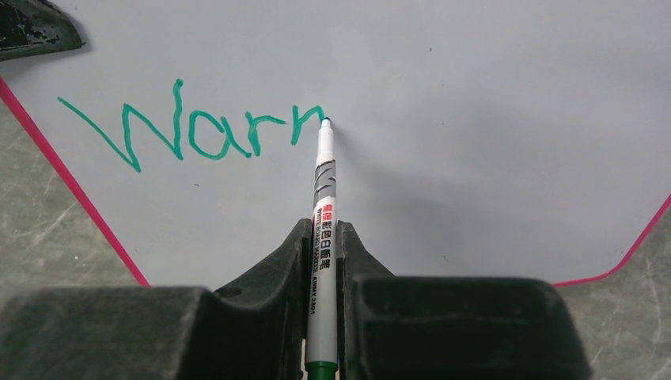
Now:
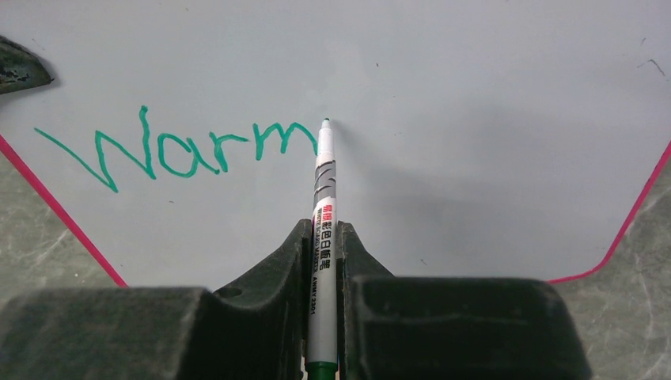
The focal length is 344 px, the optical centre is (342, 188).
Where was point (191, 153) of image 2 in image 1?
[223, 134]
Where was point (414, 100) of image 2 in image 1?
[463, 90]
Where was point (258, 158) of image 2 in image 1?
[293, 143]
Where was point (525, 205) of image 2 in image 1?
[554, 205]
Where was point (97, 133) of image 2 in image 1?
[125, 106]
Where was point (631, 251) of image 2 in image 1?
[642, 256]
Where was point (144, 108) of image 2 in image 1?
[179, 82]
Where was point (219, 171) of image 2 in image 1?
[251, 154]
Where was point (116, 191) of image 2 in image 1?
[139, 171]
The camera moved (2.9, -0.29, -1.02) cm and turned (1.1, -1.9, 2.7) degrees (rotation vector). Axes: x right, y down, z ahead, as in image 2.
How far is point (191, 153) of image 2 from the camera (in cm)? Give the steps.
Same point in image 1: (223, 134)
Lens distortion: small
Without the rotation = (223, 134) rotated by (-1.1, 1.9, -2.7) degrees = (234, 147)
Disparity in x = 234 − 191 = 43 px
Pixels from centre = 234 − 342 = -108 px
Depth = (focal length × move right − pixels from centre × move ahead) ÷ disparity = (344 × 2.9 − (-108) × (-1.02)) ÷ 43 = (997.6 − 110.16) ÷ 43 = 887.44 ÷ 43 = 20.6 cm
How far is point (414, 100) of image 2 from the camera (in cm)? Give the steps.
Same point in image 1: (463, 90)
Lens distortion: small
Without the rotation = (463, 90) rotated by (-1.1, 1.9, -2.7) degrees = (471, 90)
Disparity in x = 471 − 414 = 57 px
Pixels from centre = 471 − 342 = 129 px
Depth = (focal length × move right − pixels from centre × move ahead) ÷ disparity = (344 × 2.9 − 129 × (-1.02)) ÷ 57 = (997.6 − (-131.58)) ÷ 57 = 1129.18 ÷ 57 = 19.8 cm
